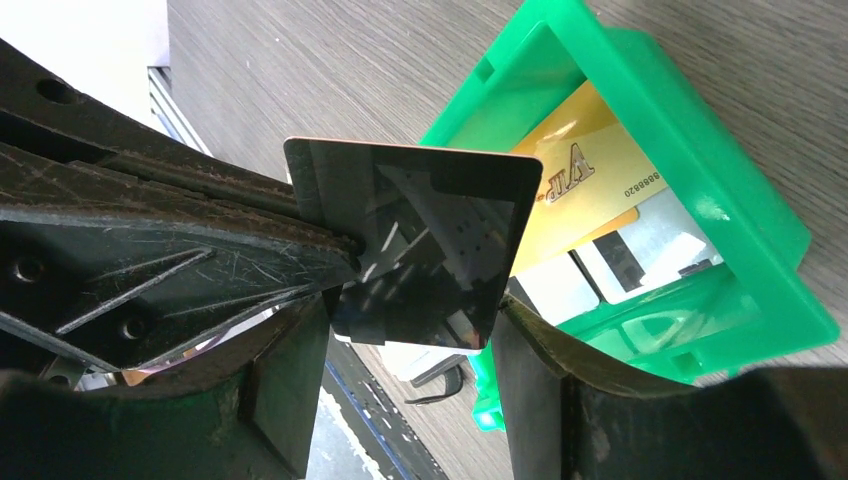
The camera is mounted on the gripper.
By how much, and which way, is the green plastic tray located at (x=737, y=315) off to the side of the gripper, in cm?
Right by 9.1 centimeters
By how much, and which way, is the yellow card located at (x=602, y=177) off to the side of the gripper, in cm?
Right by 8.1 centimeters
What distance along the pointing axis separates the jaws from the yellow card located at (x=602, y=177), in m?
0.057 meters
